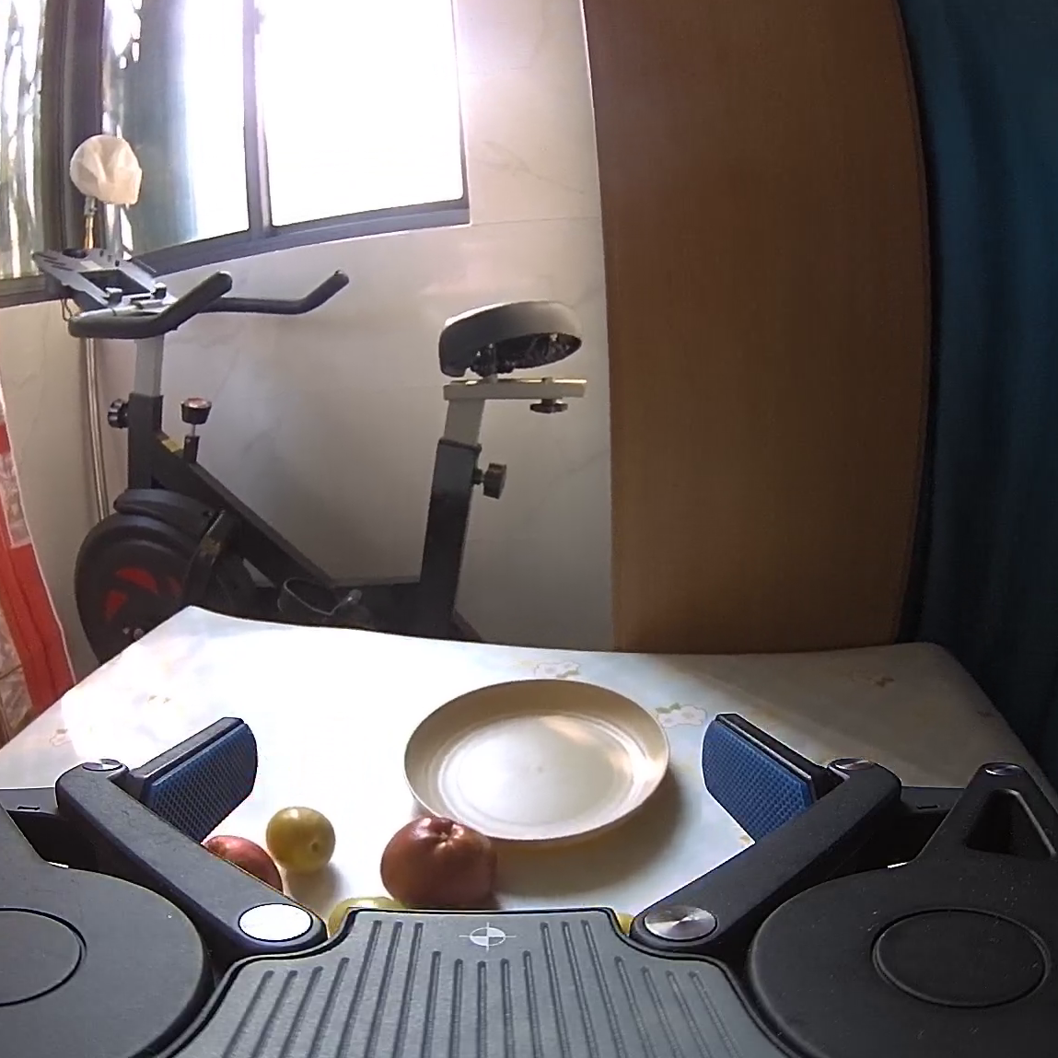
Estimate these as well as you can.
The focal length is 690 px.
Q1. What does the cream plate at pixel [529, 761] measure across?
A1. Roughly 7.6in

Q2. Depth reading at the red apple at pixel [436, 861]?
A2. Roughly 14.2in

